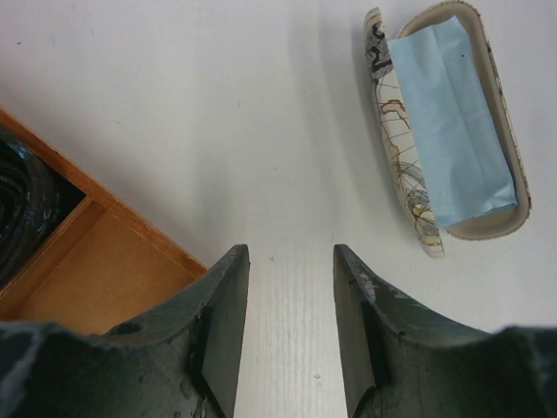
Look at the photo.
How far away from the viewer does the spot at pixel column 17, row 12 sit in centimetres?
It's about 21.8cm away.
Please give distance of the spot at pixel column 251, row 295 from the spot at pixel column 17, row 12. Report lengths in centimetres.
Straight line: 21.0cm.
Report the point-to-point distance between the spot at pixel column 297, row 288 and the spot at pixel column 515, row 1. Report lengths in centimetres.
About 29.9cm, straight-line.
distance from camera to the spot at pixel column 515, row 1 in centimetres?
Approximately 30.7cm.
Estimate how far from the lens the spot at pixel column 297, row 288 is. Report lengths in centimetres.
It's about 24.5cm away.
What depth would a depth sensor at the camera report for the spot at pixel column 298, row 73 in centimetres?
It's 25.6cm away.
Of the spot at pixel column 329, row 408 and the spot at pixel column 538, row 86, which sits deeper in the scene?
Probably the spot at pixel column 538, row 86.
